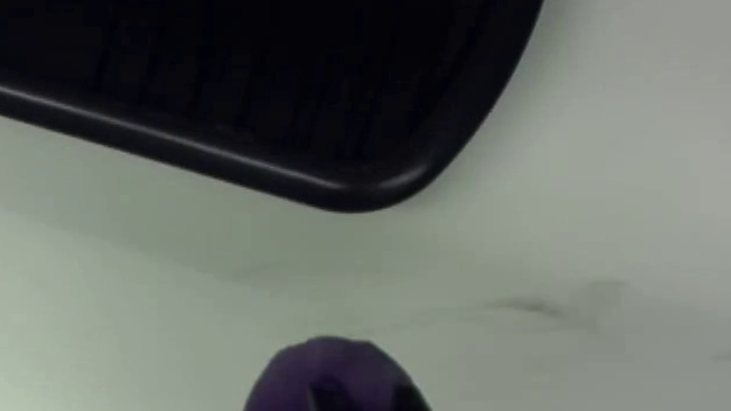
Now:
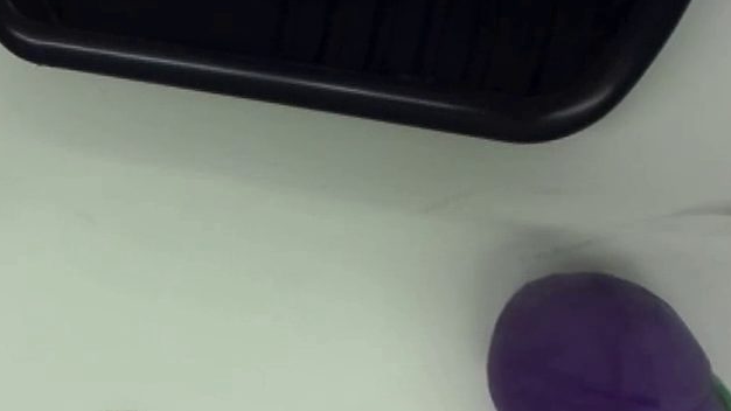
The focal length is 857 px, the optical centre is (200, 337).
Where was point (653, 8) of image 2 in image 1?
[470, 91]
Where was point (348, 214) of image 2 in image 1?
[158, 270]
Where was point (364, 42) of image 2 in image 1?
[189, 92]
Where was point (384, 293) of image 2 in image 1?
[190, 359]
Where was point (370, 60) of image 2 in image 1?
[193, 111]
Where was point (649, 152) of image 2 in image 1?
[463, 238]
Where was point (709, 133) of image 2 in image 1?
[519, 226]
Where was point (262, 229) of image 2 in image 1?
[65, 278]
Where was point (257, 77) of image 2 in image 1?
[68, 110]
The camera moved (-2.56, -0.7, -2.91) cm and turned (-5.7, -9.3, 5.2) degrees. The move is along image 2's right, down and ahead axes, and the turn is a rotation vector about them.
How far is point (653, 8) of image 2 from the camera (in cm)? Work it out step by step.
In image 1: (470, 91)
Lens distortion: small
Without the rotation = (470, 91) rotated by (5.7, 9.3, -5.2) degrees = (616, -58)
Parallax in y = -58 - 8 = -66 px
Pixels from centre = -58 - 337 = -395 px
Depth = (focal length * move down - pixels from centre * move ahead) / parallax = (857 * (-0.7) - (-395) * (-2.91)) / (-66) = (-599.9 - 1149.45) / (-66) = -1749.35 / (-66) = 26.5 cm
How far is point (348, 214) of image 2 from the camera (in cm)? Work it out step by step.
In image 1: (158, 270)
Lens distortion: small
Without the rotation = (158, 270) rotated by (5.7, 9.3, -5.2) degrees = (288, 180)
Parallax in x = 288 - 348 = -60 px
Pixels from centre = 288 - 200 = 88 px
Depth = (focal length * move right - pixels from centre * move ahead) / parallax = (857 * (-2.56) - 88 * (-2.91)) / (-60) = (-2193.92 - (-256.08)) / (-60) = -1937.84 / (-60) = 32.3 cm
